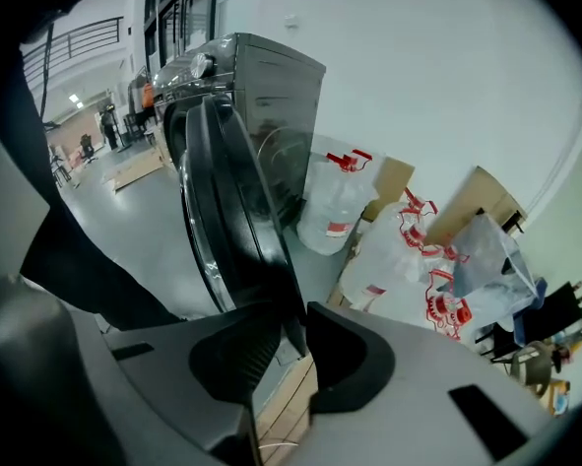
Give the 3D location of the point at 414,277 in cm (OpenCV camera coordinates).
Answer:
(43.4, 16.0, 42.6)

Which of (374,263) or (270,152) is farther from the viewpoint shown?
(374,263)

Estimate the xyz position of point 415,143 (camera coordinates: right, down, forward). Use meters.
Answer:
(0.715, -0.515, 0.624)

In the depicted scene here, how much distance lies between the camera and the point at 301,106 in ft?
1.465

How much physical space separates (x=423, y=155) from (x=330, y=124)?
0.613m

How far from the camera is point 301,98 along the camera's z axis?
16.36 inches

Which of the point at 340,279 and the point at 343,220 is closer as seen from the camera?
the point at 343,220

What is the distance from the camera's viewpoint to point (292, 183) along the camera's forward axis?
0.716 meters

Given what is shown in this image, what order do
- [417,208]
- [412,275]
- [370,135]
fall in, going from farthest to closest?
[370,135]
[417,208]
[412,275]

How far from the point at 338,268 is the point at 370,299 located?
0.849 ft

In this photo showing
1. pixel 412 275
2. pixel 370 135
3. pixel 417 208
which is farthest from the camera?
pixel 370 135

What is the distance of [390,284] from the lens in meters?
0.488

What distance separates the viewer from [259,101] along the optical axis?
294 mm

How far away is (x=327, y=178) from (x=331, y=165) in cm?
6.0

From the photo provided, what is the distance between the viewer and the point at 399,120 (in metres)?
0.597

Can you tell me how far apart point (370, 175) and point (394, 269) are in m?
0.529

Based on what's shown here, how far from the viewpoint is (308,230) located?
2.609 ft

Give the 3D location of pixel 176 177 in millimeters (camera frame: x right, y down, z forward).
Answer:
(-1143, -542, 1228)

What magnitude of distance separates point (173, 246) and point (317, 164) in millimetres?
934

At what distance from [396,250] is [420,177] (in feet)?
2.129

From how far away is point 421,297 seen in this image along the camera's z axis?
360mm

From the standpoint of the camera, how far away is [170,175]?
1.249 m
